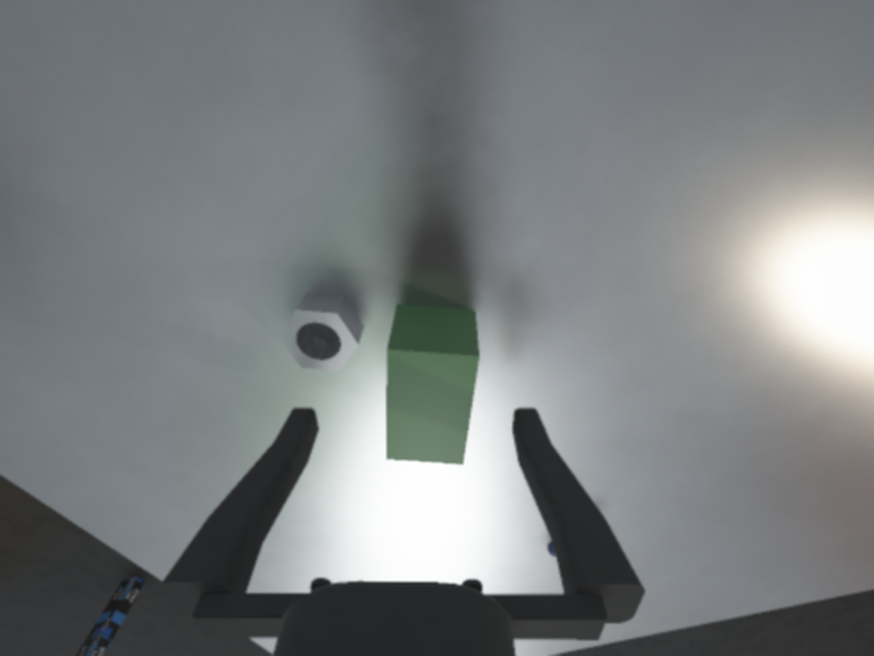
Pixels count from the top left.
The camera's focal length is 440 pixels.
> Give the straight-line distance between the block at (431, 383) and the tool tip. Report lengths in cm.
2.6 cm in a straight line.
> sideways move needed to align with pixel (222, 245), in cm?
Maybe 6.9 cm to the left.
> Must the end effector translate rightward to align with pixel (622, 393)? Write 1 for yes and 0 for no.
1
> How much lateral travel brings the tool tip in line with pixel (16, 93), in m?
It's 0.120 m to the left.
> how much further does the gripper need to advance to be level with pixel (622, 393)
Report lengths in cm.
Estimated 2.1 cm.
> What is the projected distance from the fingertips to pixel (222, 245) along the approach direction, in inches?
1.0 in more.
